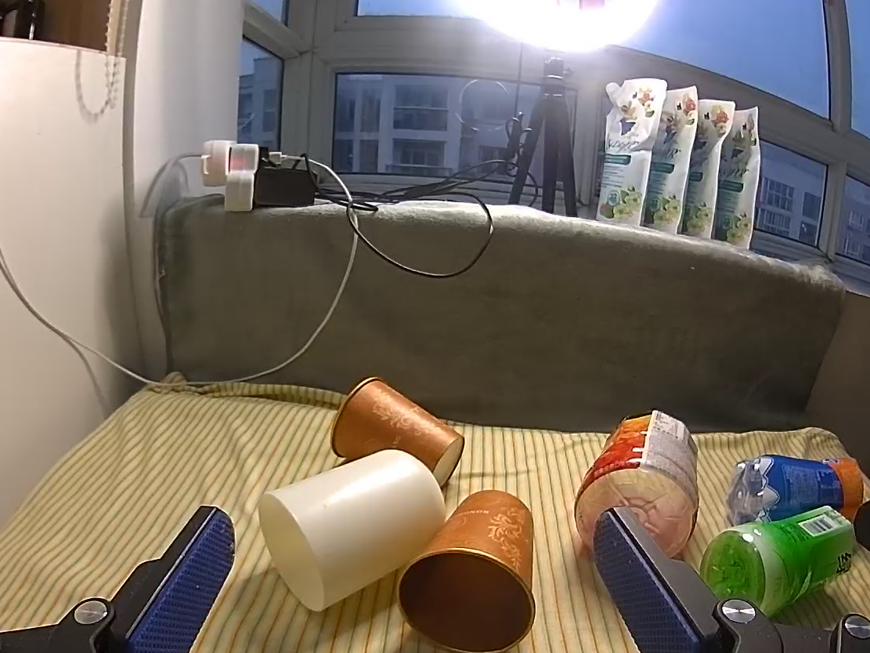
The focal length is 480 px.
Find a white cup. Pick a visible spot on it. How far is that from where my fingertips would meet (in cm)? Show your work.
Where the fingertips would meet: pixel (412, 503), depth ≈ 13.1 cm
White cup: pixel (337, 529), depth ≈ 23.8 cm
Forward = object depth − fingertip depth = 23.8 − 13.1 = 10.7 cm
Right of the fingertips ≈ -3.9 cm
Down from the fingertips ≈ 4.3 cm
Total distance = √(forward² + right² + down²) = √(10.7² + (-3.9)² + 4.3²) = 12.2 cm
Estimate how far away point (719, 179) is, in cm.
58.7
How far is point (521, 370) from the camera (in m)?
0.499
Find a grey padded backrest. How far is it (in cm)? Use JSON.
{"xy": [577, 324], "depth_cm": 47.9}
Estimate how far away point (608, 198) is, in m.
0.619
